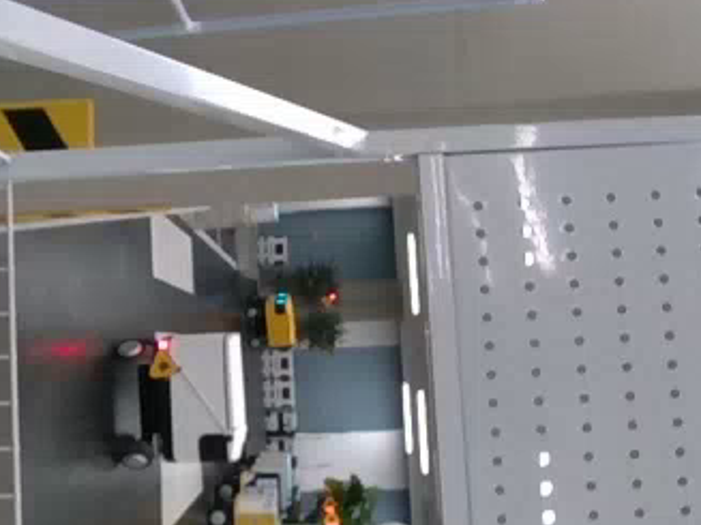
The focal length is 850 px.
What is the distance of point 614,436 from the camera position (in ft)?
1.601

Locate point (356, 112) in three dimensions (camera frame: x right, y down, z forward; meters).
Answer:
(0.008, -0.270, 1.536)

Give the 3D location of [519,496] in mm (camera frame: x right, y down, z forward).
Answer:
(92, 130, 481)

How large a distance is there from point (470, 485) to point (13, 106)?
51.77 inches

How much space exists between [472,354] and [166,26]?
3.630 feet

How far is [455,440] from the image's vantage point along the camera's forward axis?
48.1 centimetres

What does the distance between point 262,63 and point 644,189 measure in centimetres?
113.4

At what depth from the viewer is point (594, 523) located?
0.483 meters

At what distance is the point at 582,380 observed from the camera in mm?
490

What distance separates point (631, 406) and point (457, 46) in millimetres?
1161

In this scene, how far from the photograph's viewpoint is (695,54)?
61.49 inches

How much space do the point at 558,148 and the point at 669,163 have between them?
0.063 meters

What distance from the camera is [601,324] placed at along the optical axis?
0.494 meters

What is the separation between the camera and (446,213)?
1.625ft

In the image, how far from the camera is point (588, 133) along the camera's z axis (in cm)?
50.6

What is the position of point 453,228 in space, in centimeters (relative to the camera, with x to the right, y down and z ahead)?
(5.7, -1.9, 49.4)

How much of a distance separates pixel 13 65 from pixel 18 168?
3.871ft

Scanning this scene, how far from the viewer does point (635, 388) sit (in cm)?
49.2
